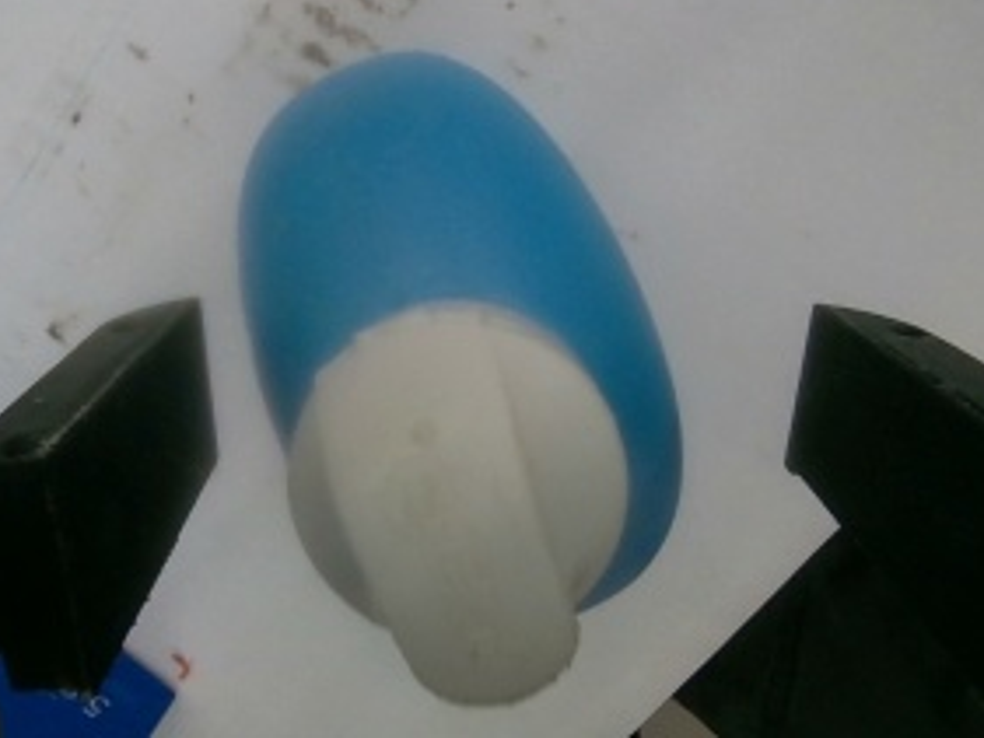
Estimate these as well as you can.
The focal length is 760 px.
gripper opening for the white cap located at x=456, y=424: 1.2 in.
